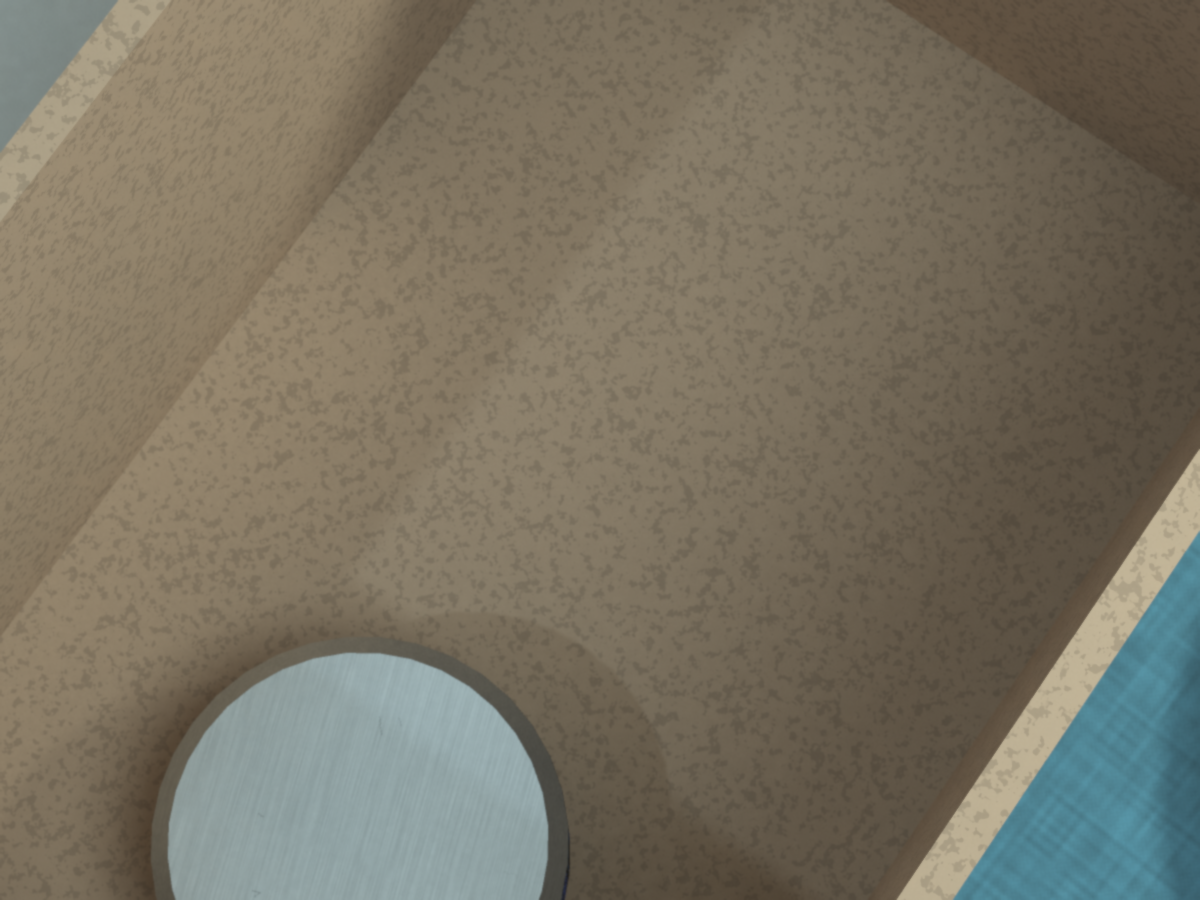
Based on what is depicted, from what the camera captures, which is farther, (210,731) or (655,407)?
(655,407)

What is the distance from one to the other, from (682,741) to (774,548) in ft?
0.15

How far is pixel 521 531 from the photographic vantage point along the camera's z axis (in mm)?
680

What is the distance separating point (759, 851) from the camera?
0.66 meters

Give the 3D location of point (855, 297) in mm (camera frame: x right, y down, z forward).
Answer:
(57, -34, 691)

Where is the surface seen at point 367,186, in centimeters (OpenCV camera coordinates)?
(-5.2, -5.9, 69.7)

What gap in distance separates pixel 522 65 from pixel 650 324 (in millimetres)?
67

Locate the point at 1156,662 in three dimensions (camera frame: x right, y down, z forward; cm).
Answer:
(12.1, 4.6, 67.6)

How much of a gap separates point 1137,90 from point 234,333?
0.667 ft

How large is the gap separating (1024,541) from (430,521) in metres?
0.13

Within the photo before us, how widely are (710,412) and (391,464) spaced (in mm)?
71

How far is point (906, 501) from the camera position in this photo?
681mm

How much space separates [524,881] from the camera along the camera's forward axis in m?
0.63

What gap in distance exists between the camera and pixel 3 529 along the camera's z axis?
629 mm

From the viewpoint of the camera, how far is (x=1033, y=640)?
67.4cm

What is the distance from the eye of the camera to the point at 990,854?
667 mm

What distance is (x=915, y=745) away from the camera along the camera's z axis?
26.34 inches

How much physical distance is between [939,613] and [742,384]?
6.6 centimetres

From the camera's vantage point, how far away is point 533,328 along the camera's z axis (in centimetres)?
69.0

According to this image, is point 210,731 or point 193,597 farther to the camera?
point 193,597
